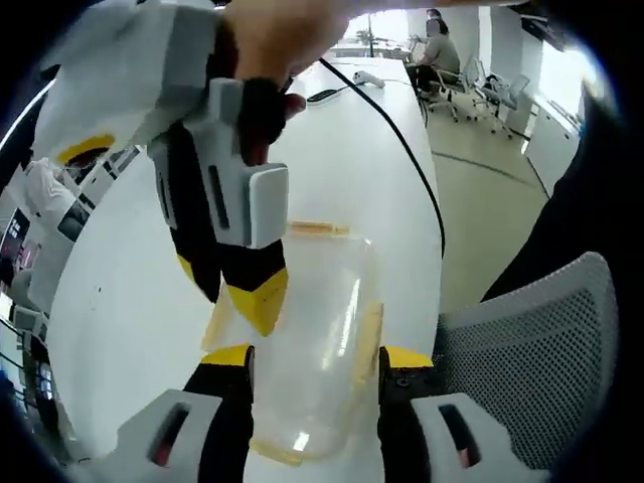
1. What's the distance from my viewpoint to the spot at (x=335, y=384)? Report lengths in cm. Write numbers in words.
seventeen centimetres
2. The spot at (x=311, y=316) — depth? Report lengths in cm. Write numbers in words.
twenty-one centimetres
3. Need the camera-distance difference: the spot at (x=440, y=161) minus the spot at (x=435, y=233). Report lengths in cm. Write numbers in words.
one hundred nineteen centimetres
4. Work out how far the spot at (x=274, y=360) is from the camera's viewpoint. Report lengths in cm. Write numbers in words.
nineteen centimetres
